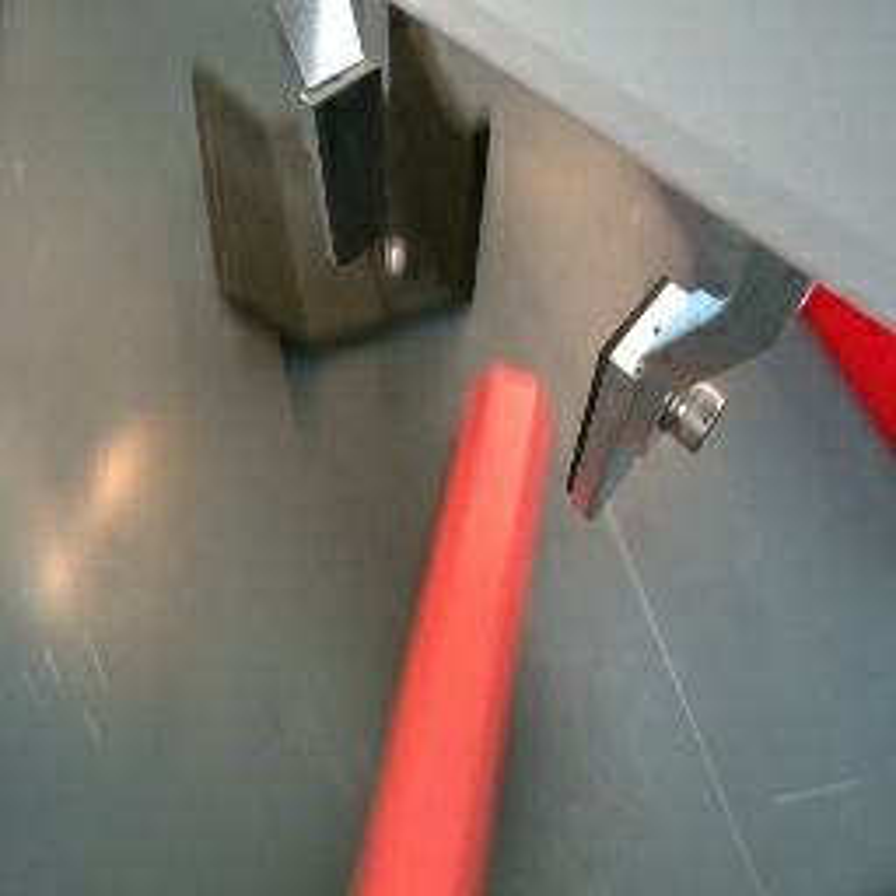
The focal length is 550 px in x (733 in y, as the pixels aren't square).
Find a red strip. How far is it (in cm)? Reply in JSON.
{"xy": [435, 806], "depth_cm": 15.0}
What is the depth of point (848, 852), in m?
0.175
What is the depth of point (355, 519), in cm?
21.4
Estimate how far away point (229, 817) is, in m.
0.172
